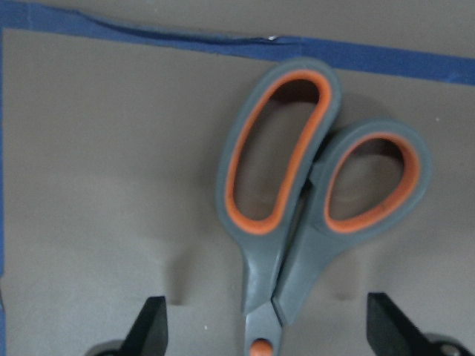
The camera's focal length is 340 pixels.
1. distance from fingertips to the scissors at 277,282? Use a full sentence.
The scissors at 277,282 is located 23 millimeters from the end effector's fingertips.
